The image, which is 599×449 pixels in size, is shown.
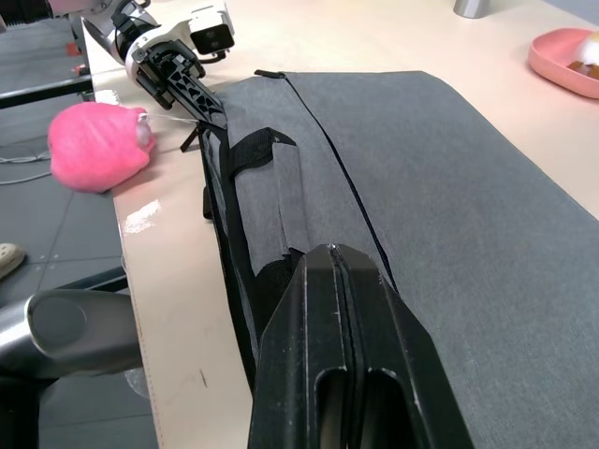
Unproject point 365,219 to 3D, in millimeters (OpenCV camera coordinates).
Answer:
(45, -3, 251)

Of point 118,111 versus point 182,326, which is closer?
point 182,326

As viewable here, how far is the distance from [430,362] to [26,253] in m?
1.433

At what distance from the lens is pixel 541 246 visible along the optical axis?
246 millimetres

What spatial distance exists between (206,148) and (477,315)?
0.787ft

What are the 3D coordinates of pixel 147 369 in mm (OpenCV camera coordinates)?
(-91, 87, 218)

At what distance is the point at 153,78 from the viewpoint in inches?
13.44

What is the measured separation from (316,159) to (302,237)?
0.078 m

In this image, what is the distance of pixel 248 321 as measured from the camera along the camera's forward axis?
8.69 inches

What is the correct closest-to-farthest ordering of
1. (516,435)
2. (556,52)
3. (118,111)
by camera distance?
(516,435), (118,111), (556,52)

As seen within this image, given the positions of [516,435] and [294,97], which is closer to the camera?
[516,435]

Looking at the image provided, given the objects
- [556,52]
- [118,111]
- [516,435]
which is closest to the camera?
[516,435]

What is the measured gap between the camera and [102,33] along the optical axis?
1.169 feet

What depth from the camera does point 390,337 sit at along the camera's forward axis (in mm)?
62

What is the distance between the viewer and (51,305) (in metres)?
0.368

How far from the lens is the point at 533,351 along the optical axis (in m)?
0.195

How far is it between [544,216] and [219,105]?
0.282m

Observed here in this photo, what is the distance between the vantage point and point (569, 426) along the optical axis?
172 millimetres

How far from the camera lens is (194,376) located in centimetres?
21.6

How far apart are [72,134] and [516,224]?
363 mm

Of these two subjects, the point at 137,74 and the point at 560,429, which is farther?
the point at 137,74

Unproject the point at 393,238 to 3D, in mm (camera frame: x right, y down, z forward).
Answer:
(62, 10, 243)

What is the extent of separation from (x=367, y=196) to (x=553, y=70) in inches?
14.48
